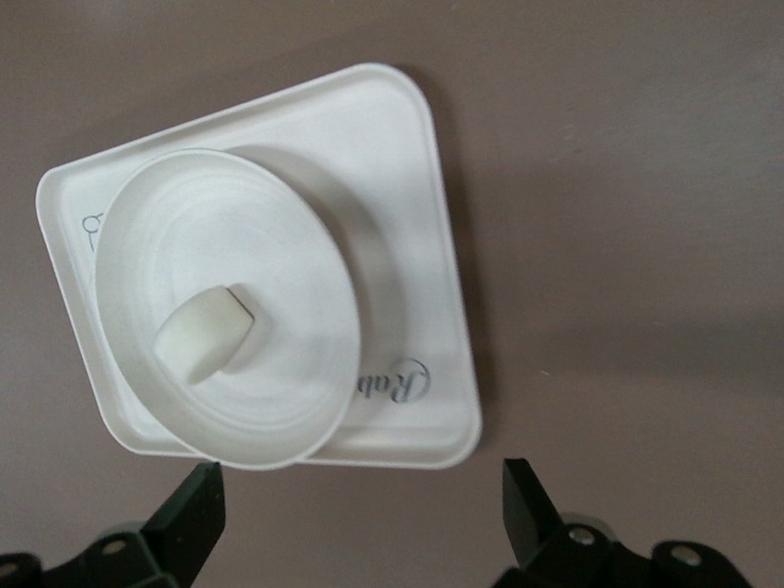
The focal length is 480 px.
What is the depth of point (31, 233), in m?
0.379
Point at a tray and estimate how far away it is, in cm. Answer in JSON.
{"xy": [417, 185], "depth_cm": 24.8}
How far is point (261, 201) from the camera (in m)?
0.281
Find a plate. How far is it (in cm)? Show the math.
Pixel: (294, 245)
Edges: (151, 165), (307, 456)
Span in pixels = sqrt((307 - 151)^2 + (456 - 165)^2) = 330 px
Real span: about 20.6 cm
Distance from the camera = focal length * real span / span in pixels = 480 * 20.6 / 330 = 30.0 cm
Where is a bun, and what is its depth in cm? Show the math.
Pixel: (206, 335)
Edges: (165, 368), (240, 301)
Span in pixels = sqrt((240 - 165)^2 + (368 - 301)^2) = 101 px
Real span: about 6.8 cm
Distance from the camera = focal length * real span / span in pixels = 480 * 6.8 / 101 = 32.3 cm
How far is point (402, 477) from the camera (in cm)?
29.9
